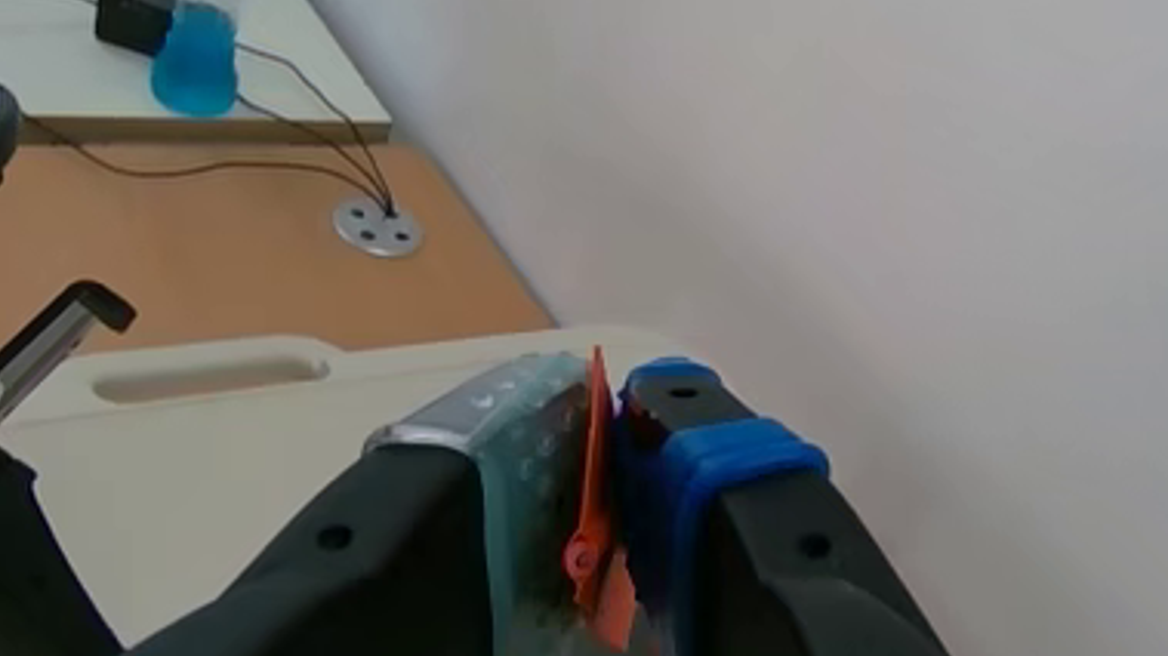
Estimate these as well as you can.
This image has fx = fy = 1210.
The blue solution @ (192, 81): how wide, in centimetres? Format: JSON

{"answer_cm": 6.3}

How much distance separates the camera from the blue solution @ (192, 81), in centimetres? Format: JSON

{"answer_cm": 100.3}

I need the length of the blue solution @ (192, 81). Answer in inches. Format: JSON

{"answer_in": 3.7}

